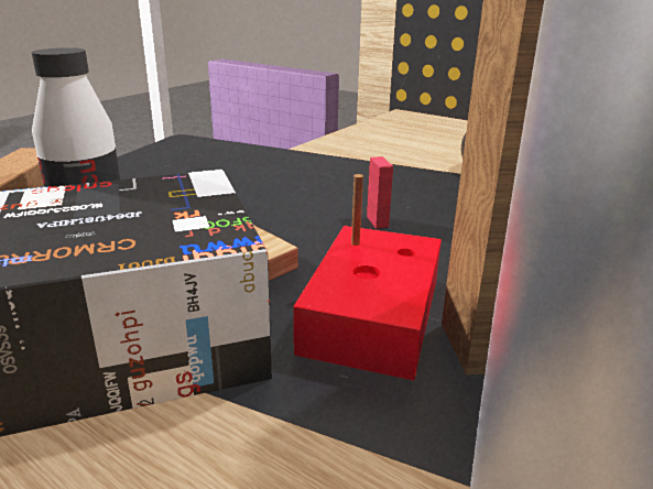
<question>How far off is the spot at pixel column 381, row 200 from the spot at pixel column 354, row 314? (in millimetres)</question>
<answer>178 millimetres</answer>
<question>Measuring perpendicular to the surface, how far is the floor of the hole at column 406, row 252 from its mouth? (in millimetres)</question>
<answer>5 millimetres</answer>
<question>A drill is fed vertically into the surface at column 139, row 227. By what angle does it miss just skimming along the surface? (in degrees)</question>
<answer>90°</answer>
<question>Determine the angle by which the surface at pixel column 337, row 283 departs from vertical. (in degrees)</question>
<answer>90°</answer>
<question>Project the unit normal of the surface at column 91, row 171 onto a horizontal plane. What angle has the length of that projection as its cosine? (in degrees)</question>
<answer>0°</answer>
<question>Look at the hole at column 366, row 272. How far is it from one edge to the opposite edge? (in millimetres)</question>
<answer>17 millimetres</answer>
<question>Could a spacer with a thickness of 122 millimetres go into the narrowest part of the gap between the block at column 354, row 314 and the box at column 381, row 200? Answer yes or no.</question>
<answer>no</answer>
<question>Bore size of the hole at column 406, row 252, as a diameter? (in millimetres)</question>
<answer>11 millimetres</answer>
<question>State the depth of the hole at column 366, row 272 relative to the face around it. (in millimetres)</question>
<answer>5 millimetres</answer>
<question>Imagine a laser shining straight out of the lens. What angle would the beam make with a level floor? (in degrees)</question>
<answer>27°</answer>
